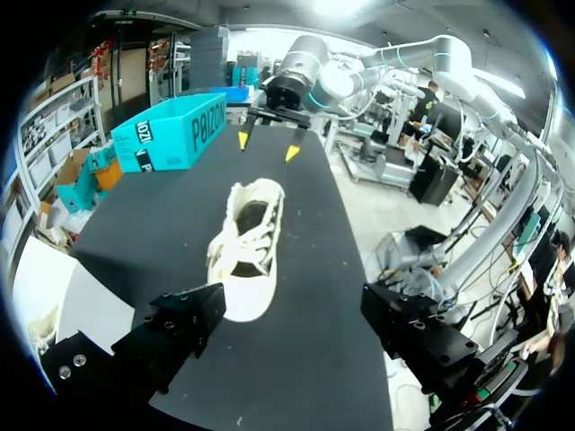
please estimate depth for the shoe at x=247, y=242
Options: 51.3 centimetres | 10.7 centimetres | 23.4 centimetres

23.4 centimetres

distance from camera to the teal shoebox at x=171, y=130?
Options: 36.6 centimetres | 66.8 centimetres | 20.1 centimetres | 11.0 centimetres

36.6 centimetres

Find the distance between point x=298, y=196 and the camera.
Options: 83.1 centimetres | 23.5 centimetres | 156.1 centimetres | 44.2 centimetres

44.2 centimetres

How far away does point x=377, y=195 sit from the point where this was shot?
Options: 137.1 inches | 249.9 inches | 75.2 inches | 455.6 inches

75.2 inches

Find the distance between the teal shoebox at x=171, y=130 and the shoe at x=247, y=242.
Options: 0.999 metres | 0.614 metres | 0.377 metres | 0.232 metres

0.377 metres

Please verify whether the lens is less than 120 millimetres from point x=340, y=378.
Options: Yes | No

No

